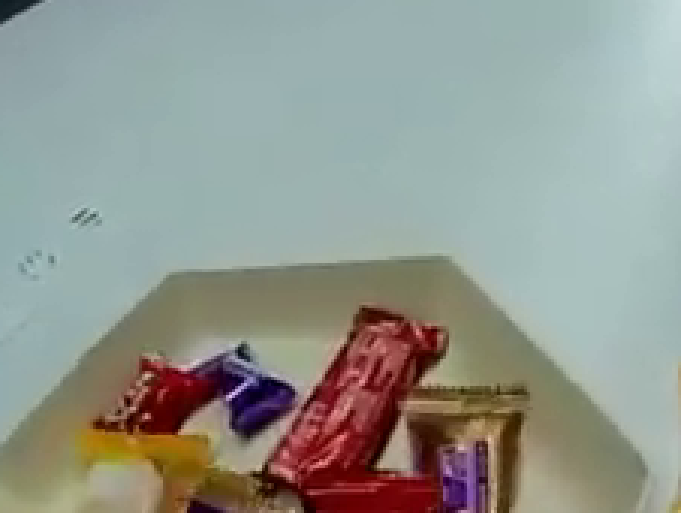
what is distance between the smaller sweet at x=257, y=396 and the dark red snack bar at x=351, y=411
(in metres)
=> approx. 0.04 meters
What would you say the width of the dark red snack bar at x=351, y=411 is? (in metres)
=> approx. 0.03 meters
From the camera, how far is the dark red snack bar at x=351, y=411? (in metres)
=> approx. 0.21 meters
